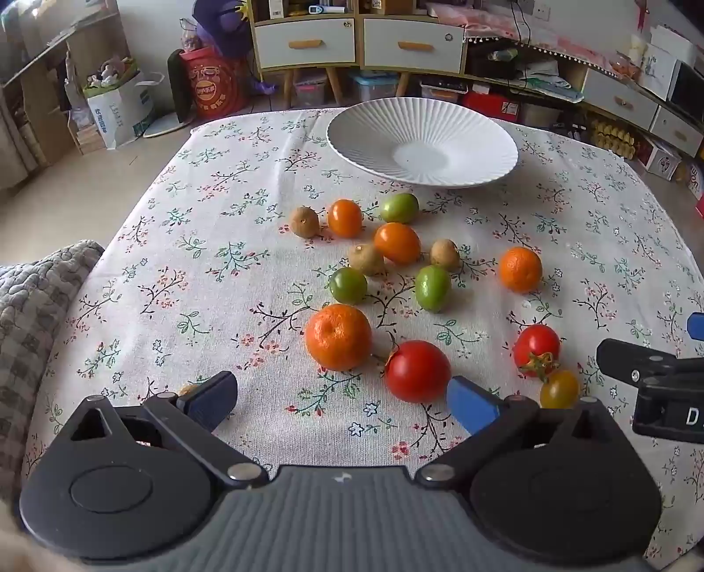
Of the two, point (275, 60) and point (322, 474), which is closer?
point (322, 474)

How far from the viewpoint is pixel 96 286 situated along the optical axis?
26.4cm

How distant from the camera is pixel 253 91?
1.172 metres

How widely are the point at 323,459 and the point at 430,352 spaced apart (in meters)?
0.089

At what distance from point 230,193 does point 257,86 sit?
1108 mm

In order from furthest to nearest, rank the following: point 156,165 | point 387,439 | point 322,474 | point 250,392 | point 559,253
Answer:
point 156,165
point 559,253
point 250,392
point 387,439
point 322,474

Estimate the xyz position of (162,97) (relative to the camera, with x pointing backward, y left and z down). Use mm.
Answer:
(-1170, 860, -978)

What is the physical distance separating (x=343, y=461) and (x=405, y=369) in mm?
66

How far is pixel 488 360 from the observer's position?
20.8cm

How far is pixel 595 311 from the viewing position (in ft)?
0.747

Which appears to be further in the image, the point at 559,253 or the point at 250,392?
the point at 559,253

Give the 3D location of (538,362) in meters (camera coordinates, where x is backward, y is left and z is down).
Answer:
(-0.180, -0.125, 0.039)

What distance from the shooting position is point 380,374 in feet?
0.683

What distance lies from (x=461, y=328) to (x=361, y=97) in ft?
4.042

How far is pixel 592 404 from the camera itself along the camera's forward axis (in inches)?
3.02

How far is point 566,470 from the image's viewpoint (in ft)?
0.168

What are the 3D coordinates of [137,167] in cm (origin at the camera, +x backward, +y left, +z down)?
(-103.4, 81.1, -52.9)

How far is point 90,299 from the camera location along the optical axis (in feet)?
0.835

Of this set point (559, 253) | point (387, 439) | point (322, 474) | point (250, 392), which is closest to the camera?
point (322, 474)

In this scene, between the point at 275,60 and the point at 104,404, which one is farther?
the point at 275,60

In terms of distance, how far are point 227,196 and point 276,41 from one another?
99.2 cm

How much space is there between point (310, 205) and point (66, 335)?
0.277 meters

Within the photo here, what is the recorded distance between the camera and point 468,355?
0.694 ft
